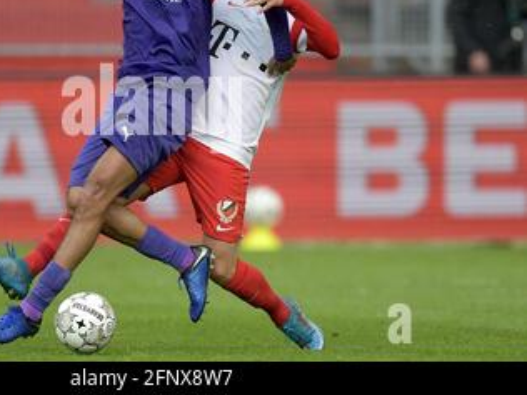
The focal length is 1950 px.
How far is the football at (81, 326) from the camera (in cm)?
944.5
